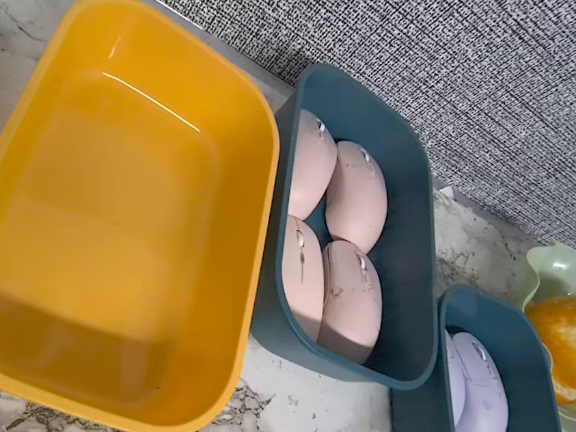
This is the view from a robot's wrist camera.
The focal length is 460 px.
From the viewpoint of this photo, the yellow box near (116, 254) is 289 mm away.
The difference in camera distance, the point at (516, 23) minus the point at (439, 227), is -100 mm.
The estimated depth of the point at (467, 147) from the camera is 592 mm.
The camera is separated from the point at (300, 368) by 363 mm.
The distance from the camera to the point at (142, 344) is 280 mm.
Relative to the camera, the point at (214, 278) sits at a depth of 303 mm.
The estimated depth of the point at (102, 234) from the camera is 287 mm.
